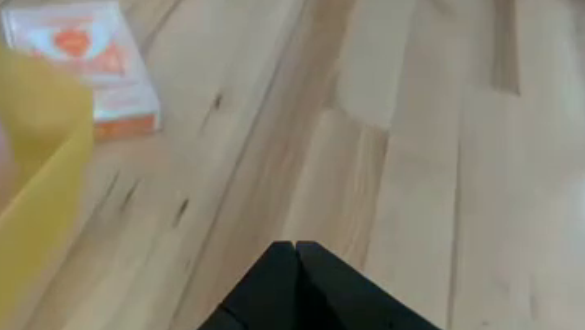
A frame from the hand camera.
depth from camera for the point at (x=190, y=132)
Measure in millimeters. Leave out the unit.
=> 286
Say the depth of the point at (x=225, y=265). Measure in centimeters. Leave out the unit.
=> 24.2
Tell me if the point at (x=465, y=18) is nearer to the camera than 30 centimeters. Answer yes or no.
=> No
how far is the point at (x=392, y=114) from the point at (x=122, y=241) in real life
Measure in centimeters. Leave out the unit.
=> 18.5
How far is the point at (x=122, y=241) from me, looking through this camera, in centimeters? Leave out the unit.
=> 23.5
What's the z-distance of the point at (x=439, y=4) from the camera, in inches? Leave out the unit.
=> 17.1
